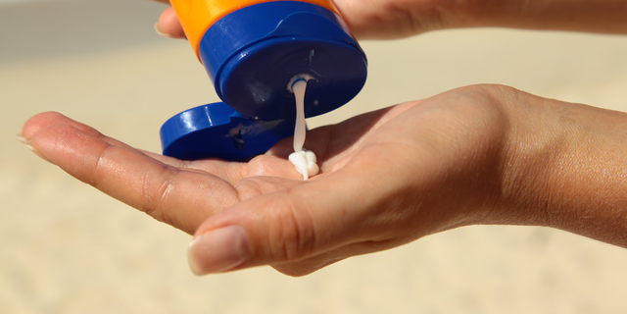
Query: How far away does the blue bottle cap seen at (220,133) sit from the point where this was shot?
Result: 236 mm
